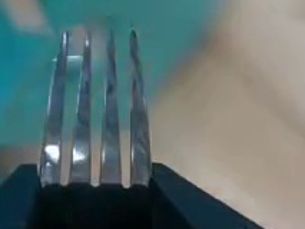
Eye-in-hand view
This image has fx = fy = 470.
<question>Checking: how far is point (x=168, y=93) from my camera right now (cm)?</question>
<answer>29.0 centimeters</answer>
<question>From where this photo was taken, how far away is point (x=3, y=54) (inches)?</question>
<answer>15.1 inches</answer>
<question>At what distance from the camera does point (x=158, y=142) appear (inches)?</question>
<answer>11.5 inches</answer>
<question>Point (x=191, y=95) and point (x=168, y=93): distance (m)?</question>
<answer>0.016 meters</answer>
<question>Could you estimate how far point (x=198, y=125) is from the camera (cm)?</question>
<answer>27.5 centimeters</answer>
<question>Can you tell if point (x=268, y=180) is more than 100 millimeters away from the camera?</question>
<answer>yes</answer>
